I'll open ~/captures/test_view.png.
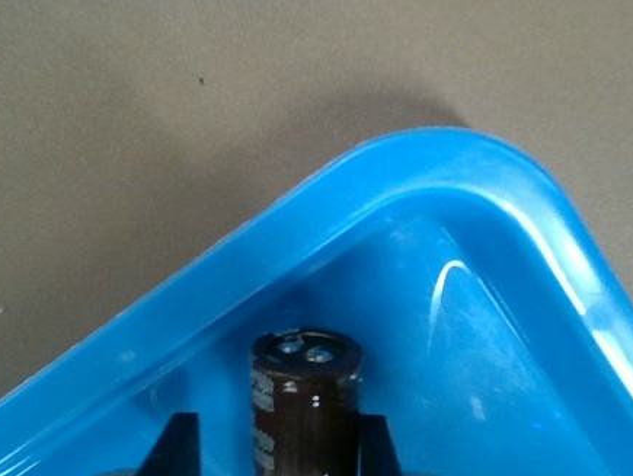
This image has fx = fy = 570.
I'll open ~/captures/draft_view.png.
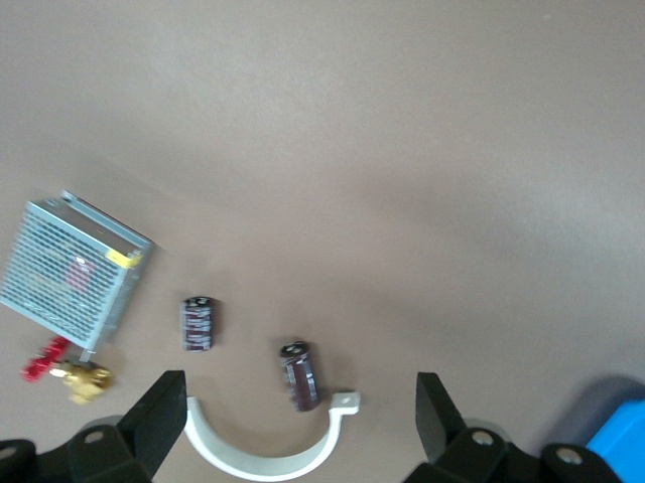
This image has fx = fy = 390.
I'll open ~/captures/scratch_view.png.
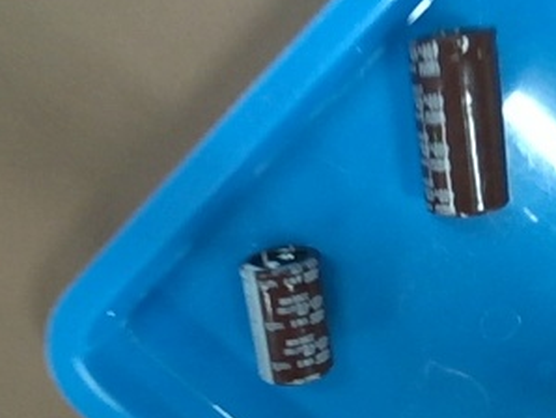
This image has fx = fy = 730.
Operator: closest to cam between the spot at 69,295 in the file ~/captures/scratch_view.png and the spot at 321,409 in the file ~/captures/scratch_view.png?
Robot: Should be the spot at 69,295 in the file ~/captures/scratch_view.png.
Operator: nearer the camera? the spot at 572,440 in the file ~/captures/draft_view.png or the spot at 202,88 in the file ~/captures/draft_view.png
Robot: The spot at 202,88 in the file ~/captures/draft_view.png, by the look of it.
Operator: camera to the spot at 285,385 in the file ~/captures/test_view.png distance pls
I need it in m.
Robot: Looks like 0.134m.
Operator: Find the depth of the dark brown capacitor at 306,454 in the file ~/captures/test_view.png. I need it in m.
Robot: I'd estimate 0.137m.
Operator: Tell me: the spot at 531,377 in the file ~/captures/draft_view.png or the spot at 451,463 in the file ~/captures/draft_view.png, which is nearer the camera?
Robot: Pretty sure it's the spot at 451,463 in the file ~/captures/draft_view.png.
